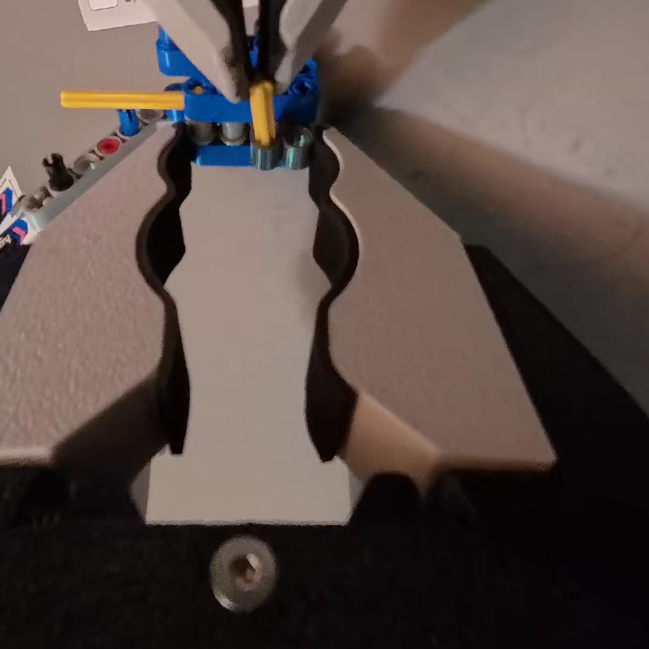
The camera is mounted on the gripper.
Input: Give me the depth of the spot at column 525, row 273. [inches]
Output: It's 5.2 inches away.
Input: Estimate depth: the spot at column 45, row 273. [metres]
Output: It's roughly 0.084 metres from the lens.
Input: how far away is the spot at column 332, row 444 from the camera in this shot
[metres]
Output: The spot at column 332, row 444 sits about 0.086 metres away.
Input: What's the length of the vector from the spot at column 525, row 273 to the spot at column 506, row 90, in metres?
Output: Roughly 0.041 metres in a straight line.
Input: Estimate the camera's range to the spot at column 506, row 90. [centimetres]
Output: Roughly 12.0 centimetres.
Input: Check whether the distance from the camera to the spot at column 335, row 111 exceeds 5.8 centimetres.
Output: yes
